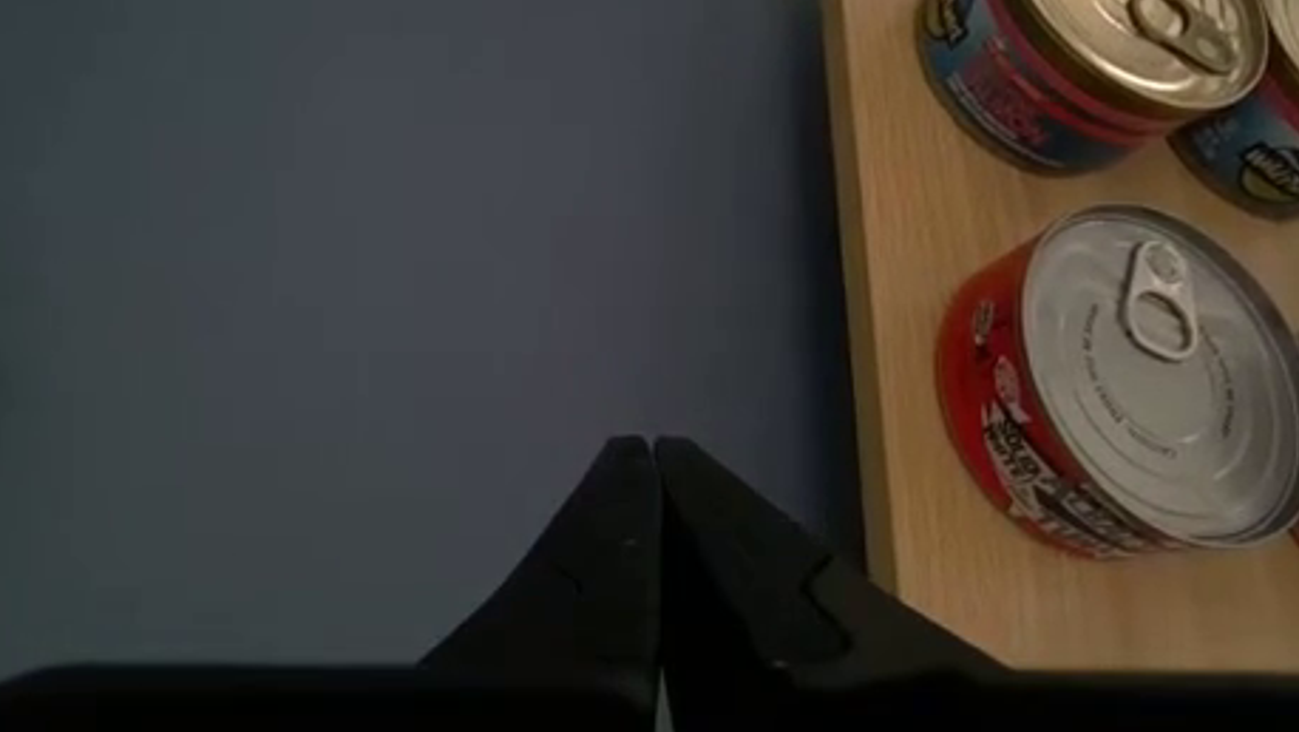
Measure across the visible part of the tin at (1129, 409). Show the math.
True span ≈ 8.3 cm
Edge pixels: (1101, 207), (1150, 552)
Span in the image = √((1150 − 1101)² + (552 − 207)²) = 348 px
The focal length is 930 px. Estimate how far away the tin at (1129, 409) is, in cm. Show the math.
Depth = focal length × true span ÷ span in the image = 930 × 8.3 ÷ 348 = 22.2 cm
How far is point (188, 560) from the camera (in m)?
0.213
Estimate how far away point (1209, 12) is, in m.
0.255
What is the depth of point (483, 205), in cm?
26.9
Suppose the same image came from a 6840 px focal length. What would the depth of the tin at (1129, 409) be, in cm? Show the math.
Depth = focal length × true span ÷ span in the image = 6840 × 8.3 ÷ 348 = 163.1 cm
